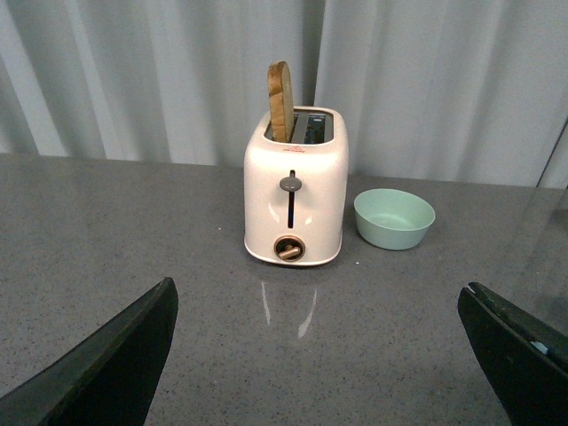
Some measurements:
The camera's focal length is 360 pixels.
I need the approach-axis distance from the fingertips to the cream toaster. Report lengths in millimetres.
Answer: 280
